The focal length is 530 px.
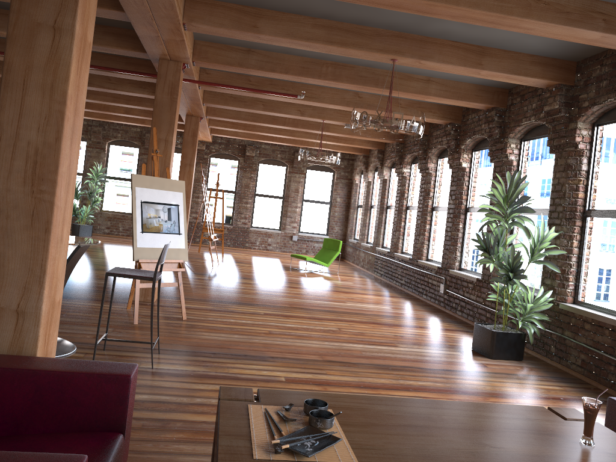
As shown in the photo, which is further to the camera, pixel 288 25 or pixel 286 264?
pixel 286 264

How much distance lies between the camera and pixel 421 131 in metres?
5.63

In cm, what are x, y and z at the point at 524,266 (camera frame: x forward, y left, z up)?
(696, -282, -78)

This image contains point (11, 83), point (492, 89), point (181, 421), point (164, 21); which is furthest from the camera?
point (492, 89)

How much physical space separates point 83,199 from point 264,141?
18.6 feet

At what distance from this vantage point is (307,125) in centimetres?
1148

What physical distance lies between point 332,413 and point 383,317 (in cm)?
563

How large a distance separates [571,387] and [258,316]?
138 inches

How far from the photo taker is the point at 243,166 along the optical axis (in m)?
16.0

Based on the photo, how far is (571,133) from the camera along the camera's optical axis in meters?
5.95

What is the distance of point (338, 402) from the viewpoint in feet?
7.70

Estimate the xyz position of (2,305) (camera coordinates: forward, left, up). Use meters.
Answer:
(2.38, 1.37, -0.44)

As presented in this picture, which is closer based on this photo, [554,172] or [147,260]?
[147,260]

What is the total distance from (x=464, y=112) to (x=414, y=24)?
3.72 meters

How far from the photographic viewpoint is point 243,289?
28.2ft

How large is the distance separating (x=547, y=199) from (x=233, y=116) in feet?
22.0

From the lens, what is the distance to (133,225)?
5.70 metres

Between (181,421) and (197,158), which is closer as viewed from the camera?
(181,421)

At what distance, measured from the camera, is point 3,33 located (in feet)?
21.5

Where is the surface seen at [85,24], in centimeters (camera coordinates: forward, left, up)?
(255, 106, 87)

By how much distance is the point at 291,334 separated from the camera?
5.90 m

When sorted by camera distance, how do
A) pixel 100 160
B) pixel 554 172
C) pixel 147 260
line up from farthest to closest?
pixel 100 160
pixel 554 172
pixel 147 260

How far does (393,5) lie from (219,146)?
12.1 metres
